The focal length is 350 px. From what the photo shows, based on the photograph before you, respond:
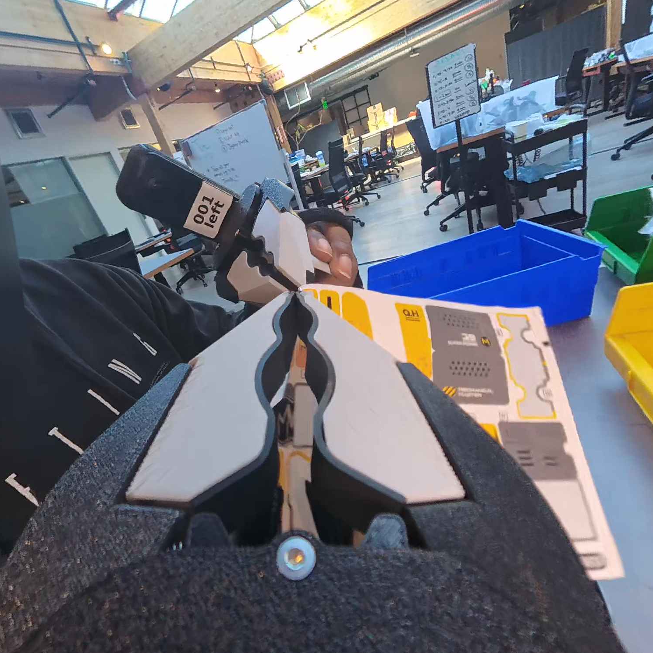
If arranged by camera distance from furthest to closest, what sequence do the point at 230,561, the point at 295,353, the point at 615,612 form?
the point at 615,612 > the point at 295,353 > the point at 230,561

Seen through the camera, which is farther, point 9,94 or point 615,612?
point 9,94

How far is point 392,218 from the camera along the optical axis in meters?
4.530

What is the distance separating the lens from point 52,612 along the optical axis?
4.6 cm

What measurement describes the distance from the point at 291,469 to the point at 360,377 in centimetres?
7.2

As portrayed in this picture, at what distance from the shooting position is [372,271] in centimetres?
68.5

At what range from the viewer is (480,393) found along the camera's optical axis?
165 mm

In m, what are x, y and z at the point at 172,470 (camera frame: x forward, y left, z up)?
(0.066, 0.030, -0.028)

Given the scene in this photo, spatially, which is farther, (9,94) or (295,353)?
(9,94)

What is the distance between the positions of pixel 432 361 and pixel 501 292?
379 mm

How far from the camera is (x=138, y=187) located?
23.5 centimetres

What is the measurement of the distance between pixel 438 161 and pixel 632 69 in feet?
6.498

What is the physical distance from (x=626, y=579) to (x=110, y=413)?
0.405 meters

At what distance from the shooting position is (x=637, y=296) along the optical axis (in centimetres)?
37.8

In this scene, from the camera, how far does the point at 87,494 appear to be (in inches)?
2.37

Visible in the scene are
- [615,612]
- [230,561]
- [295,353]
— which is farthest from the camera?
[615,612]

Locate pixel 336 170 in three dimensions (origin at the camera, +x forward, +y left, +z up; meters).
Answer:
(4.438, -0.104, 1.937)

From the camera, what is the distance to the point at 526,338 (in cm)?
18.7

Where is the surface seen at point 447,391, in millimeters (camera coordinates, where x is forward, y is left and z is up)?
(162, -53, -29)

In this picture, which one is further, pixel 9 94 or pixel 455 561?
pixel 9 94

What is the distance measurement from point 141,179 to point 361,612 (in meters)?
0.268

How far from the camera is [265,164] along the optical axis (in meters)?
2.860

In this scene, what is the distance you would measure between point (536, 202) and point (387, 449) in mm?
3845
